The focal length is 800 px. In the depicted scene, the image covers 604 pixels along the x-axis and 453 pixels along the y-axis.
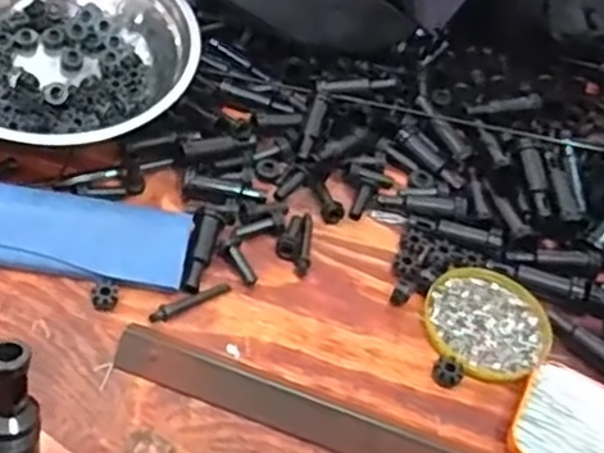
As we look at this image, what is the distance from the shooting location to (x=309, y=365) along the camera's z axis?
54.9cm

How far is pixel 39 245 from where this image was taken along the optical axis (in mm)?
546

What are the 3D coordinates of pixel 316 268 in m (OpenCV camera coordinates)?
(0.009, 0.031, 0.603)

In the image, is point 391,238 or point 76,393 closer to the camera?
point 76,393

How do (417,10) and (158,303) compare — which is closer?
(158,303)

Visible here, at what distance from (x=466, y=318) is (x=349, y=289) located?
0.08 m

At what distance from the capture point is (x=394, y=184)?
0.67 meters

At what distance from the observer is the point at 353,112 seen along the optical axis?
0.67 meters

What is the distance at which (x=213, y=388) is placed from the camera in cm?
51.7

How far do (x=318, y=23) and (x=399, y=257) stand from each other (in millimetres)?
232

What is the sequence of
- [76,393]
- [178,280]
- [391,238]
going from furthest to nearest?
1. [391,238]
2. [178,280]
3. [76,393]

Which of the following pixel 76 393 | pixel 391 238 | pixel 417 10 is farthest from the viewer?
pixel 417 10

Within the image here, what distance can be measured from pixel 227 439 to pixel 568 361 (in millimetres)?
243

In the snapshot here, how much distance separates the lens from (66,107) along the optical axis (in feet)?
1.98

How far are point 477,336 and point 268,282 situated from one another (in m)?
0.15

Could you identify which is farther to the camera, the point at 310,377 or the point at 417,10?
the point at 417,10

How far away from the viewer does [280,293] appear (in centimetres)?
58.2

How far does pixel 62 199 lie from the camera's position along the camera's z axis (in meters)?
0.56

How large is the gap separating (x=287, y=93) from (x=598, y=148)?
0.25m

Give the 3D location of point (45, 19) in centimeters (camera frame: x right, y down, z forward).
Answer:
(-22.5, -18.1, 66.4)

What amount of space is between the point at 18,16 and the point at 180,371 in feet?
1.16

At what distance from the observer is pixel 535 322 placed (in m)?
0.60

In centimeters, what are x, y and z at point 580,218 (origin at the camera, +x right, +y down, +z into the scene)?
(20.7, -0.8, 63.8)
